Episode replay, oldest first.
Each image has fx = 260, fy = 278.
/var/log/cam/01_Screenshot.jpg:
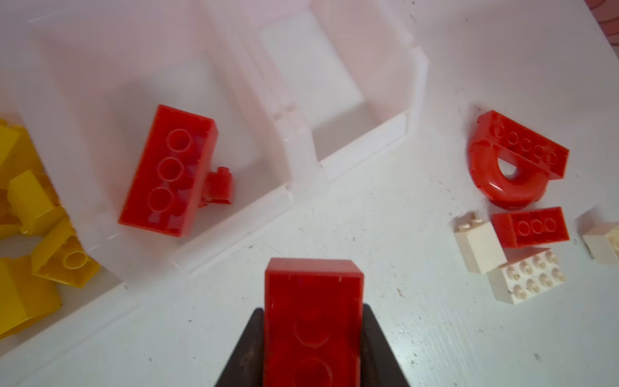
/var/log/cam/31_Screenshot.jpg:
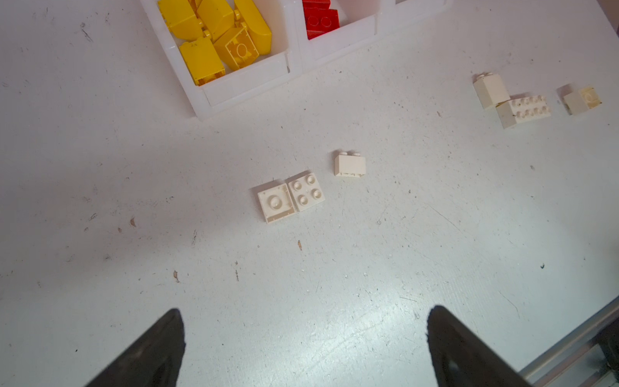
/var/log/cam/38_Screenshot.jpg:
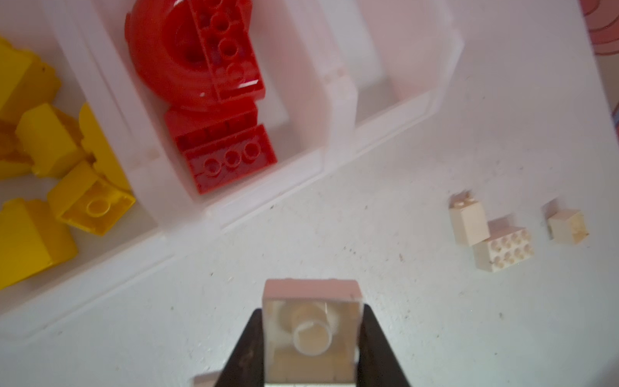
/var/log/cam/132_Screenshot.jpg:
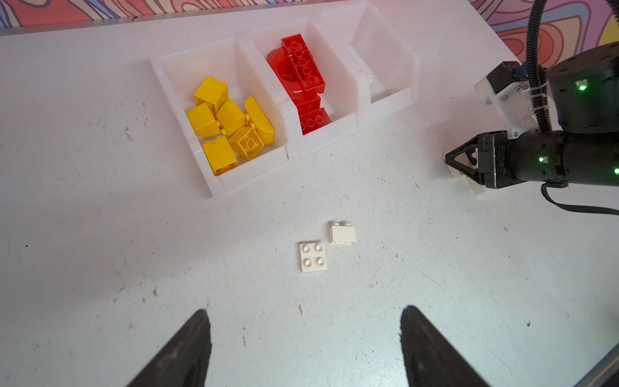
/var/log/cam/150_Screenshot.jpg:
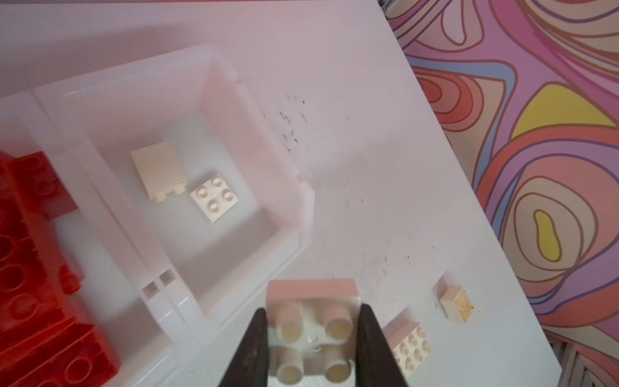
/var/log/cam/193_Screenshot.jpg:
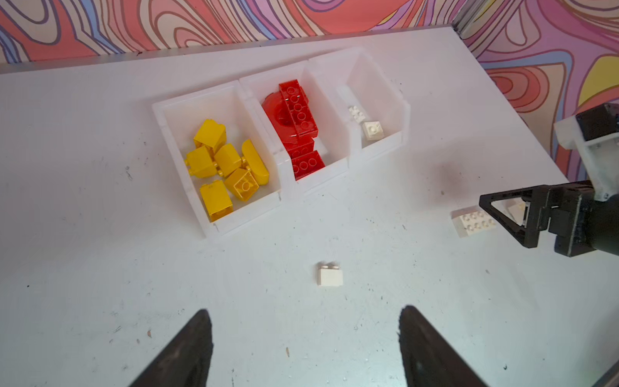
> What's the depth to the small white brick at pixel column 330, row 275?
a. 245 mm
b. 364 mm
b. 364 mm
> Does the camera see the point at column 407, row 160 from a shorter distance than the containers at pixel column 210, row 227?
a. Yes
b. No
b. No
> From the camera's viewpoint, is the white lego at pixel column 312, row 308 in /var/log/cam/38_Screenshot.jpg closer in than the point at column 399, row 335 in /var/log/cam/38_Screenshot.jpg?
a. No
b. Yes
b. Yes
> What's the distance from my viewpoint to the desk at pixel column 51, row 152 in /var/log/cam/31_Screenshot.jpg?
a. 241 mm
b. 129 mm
a. 241 mm
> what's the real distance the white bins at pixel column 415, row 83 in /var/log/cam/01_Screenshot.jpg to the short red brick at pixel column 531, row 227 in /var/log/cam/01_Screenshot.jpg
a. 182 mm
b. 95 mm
a. 182 mm
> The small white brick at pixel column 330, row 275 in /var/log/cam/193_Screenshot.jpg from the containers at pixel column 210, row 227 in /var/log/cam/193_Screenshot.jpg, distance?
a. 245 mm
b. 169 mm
b. 169 mm
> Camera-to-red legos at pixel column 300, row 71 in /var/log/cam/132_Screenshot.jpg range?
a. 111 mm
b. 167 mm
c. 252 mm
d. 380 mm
d. 380 mm
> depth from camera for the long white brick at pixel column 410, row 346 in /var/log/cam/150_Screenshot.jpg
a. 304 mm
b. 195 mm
a. 304 mm
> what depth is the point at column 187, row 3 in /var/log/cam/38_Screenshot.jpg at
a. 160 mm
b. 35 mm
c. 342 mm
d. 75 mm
a. 160 mm
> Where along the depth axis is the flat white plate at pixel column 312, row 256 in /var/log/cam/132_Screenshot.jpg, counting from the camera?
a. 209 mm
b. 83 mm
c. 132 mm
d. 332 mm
d. 332 mm
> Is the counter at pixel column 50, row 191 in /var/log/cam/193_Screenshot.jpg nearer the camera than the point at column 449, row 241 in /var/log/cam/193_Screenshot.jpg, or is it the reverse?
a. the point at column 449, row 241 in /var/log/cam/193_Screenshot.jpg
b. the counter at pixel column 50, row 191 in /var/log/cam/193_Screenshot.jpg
b. the counter at pixel column 50, row 191 in /var/log/cam/193_Screenshot.jpg
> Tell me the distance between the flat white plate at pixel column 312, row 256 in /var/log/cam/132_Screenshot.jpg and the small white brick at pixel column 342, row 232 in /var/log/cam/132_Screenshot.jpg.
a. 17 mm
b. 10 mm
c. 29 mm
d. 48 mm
d. 48 mm
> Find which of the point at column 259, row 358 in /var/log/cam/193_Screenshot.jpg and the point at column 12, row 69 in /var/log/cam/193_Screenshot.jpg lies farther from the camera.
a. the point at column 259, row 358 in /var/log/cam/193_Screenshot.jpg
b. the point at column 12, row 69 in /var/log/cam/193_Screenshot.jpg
b. the point at column 12, row 69 in /var/log/cam/193_Screenshot.jpg
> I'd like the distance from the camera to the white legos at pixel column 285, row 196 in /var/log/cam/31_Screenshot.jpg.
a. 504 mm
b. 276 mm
b. 276 mm
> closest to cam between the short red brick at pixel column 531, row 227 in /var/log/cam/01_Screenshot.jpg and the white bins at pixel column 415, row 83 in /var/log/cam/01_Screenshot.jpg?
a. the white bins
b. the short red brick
a. the white bins
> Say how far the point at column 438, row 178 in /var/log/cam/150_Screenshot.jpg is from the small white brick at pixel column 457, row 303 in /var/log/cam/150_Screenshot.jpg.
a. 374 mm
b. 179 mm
b. 179 mm
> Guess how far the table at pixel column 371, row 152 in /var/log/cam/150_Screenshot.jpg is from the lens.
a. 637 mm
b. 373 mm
b. 373 mm
